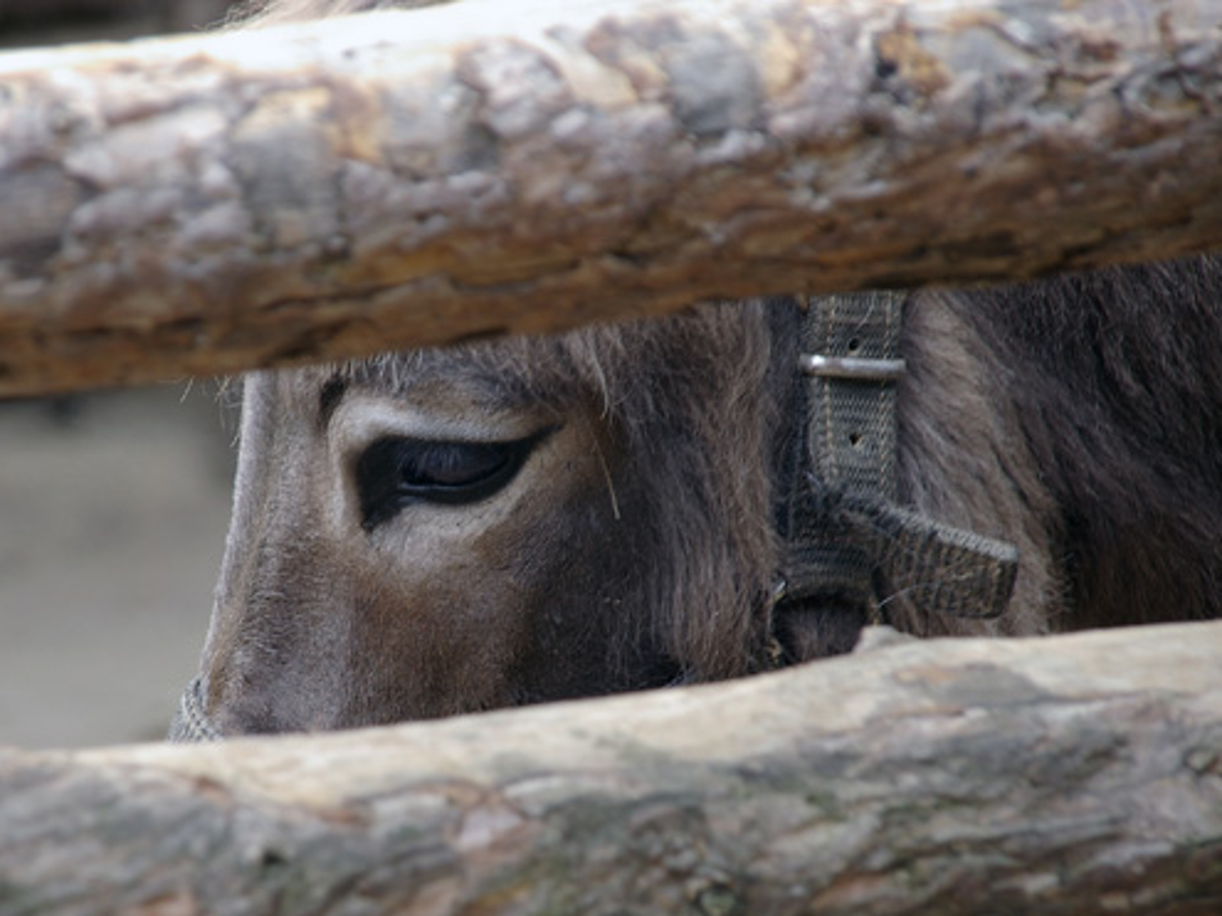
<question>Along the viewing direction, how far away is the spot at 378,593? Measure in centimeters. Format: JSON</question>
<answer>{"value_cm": 93.3}</answer>
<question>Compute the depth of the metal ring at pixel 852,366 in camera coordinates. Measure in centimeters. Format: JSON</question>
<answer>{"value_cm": 91.5}</answer>
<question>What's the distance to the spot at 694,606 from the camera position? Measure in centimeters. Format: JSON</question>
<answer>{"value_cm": 92.7}</answer>
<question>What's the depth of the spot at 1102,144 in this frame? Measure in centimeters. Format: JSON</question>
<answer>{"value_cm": 67.4}</answer>
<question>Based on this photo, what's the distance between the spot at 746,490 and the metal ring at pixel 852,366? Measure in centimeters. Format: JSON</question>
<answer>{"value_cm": 5.1}</answer>
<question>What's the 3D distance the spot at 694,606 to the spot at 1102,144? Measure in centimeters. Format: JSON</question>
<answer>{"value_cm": 28.6}</answer>
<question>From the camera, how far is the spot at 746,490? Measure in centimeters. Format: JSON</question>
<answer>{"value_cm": 92.5}</answer>
